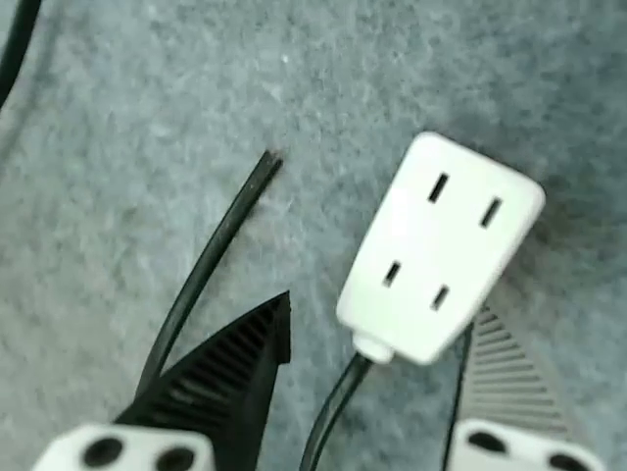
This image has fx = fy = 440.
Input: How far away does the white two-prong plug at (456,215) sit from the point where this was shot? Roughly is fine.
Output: Around 10 centimeters.
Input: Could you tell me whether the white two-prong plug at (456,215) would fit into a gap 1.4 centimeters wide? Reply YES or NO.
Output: NO.
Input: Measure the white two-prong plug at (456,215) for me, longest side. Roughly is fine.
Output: Around 6 centimeters.
